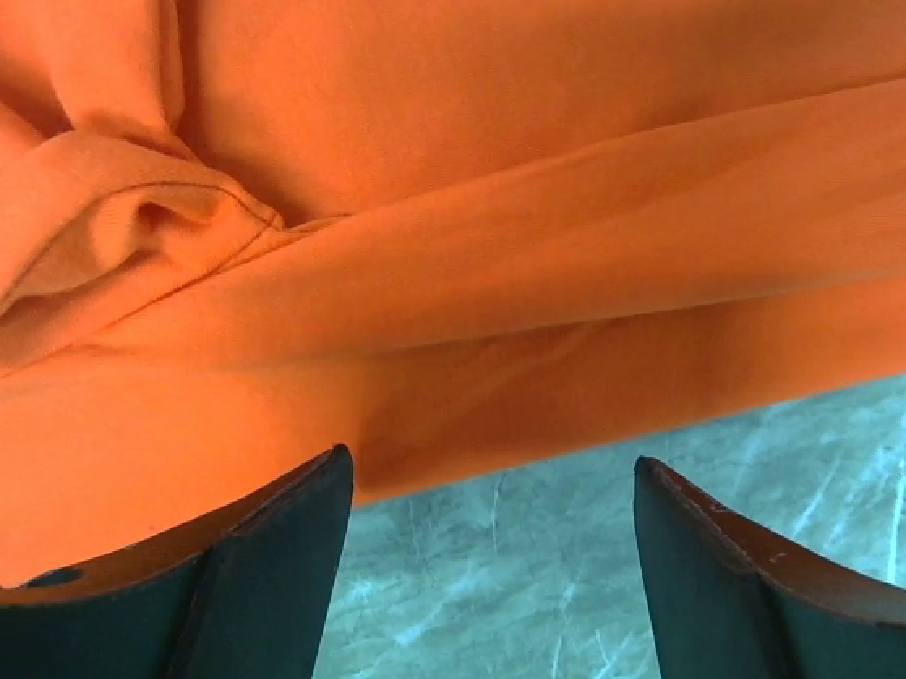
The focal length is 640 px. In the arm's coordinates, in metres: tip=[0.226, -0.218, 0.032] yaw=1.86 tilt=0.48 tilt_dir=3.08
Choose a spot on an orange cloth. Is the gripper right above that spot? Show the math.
Orange cloth: pixel (456, 239)
Spot straight below the gripper: (480, 425)
Error right in the image ≈ -0.005 m
Error up in the image ≈ 0.050 m
Image right, in the arm's axes = (cos(yaw), sin(yaw)) = (cos(1.86), sin(1.86)) = (-0.285, 0.958)
Image up, in the arm's axes = (-sin(yaw), cos(yaw)) = (-0.958, -0.285)
Move = error right × image right + error up × image up = -0.005 × (-0.285, 0.958) + 0.050 × (-0.958, -0.285) = (-0.046, -0.019) m
Target = tip + move = (0.226, -0.218) + (-0.046, -0.019) = (0.180, -0.237) m
Length of the move = √((-0.046)² + (-0.019)²) = 0.050 m
Lined up (within 0.02 m)? 0.050 ≥ 0.02, so no
